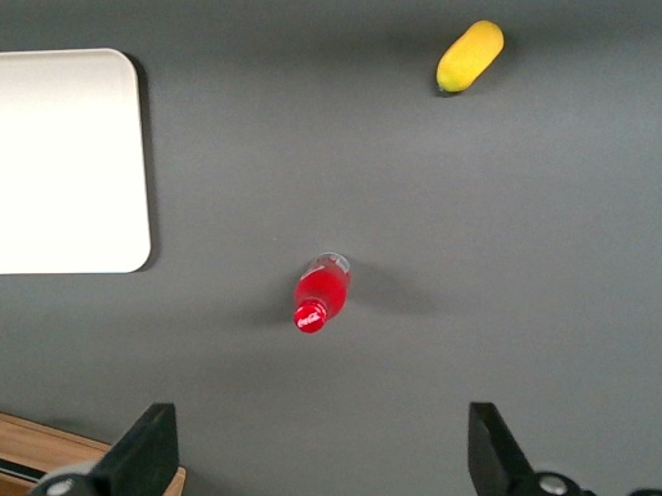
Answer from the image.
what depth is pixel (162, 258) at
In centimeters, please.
62 centimeters
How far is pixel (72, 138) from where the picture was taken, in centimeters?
61 centimeters
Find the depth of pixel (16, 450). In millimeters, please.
608 millimeters
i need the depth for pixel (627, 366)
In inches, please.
24 inches
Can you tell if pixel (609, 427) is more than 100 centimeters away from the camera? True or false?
false
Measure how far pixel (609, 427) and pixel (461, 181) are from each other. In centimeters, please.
37 centimeters
